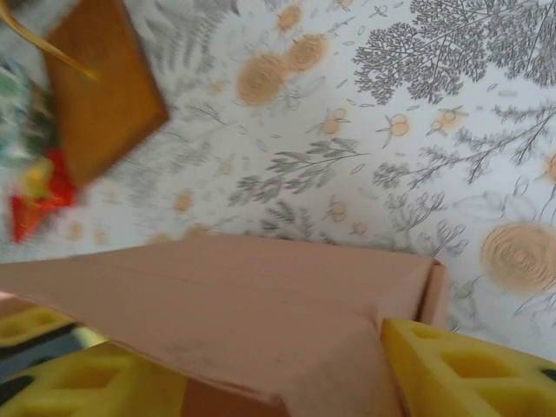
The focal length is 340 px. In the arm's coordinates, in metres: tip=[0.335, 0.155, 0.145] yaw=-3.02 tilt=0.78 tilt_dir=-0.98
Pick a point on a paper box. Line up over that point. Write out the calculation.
Paper box: at (271, 321)
Going straight down, the gripper lands at: (284, 337)
Offset right in the image ≈ -0.001 m
Offset up in the image ≈ 0.004 m
Image right, in the arm's axes = (cos(yaw), sin(yaw)) = (cos(-3.02), sin(-3.02)) = (-0.993, -0.121)
Image up, in the arm's axes = (-sin(yaw), cos(yaw)) = (0.121, -0.993)
Move = offset right · image right + offset up · image up = -0.001 · (-0.993, -0.121) + 0.004 · (0.121, -0.993) = (0.001, -0.004) m
Goal = tip + move = (0.335, 0.155) + (0.001, -0.004) = (0.336, 0.151) m
Distance to move = √(0.001² + (-0.004)²) = 0.004 m
Lined up before moving (within 0.02 m)? 0.004 < 0.02, so yes
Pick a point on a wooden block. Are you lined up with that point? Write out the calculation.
Wooden block: at (109, 112)
Going straight down, the gripper lands at: (284, 337)
Offset right in the image ≈ -0.227 m
Offset up in the image ≈ 0.183 m
Image right, in the arm's axes = (cos(yaw), sin(yaw)) = (cos(-3.02), sin(-3.02)) = (-0.993, -0.121)
Image up, in the arm's axes = (-sin(yaw), cos(yaw)) = (0.121, -0.993)
Move = offset right · image right + offset up · image up = -0.227 · (-0.993, -0.121) + 0.183 · (0.121, -0.993) = (0.248, -0.154) m
Goal = tip + move = (0.335, 0.155) + (0.248, -0.154) = (0.583, 0.001) m
Distance to move = √(0.248² + (-0.154)²) = 0.292 m
Lined up (within 0.02 m)? 0.292 ≥ 0.02, so no
